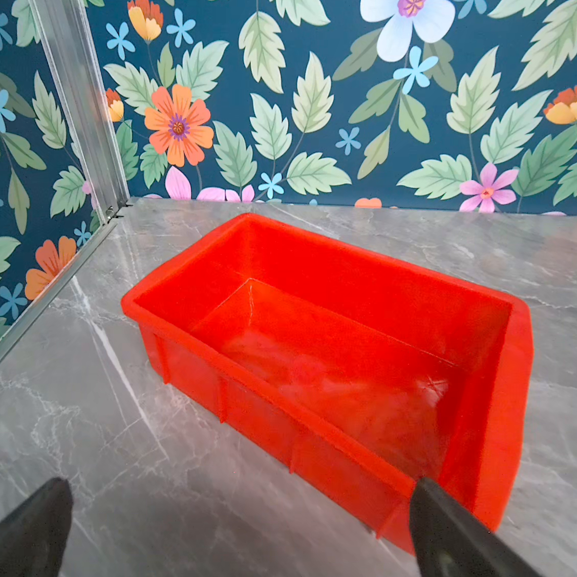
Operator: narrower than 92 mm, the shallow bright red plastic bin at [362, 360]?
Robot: no
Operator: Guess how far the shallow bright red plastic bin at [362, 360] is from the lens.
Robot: 23.5 cm
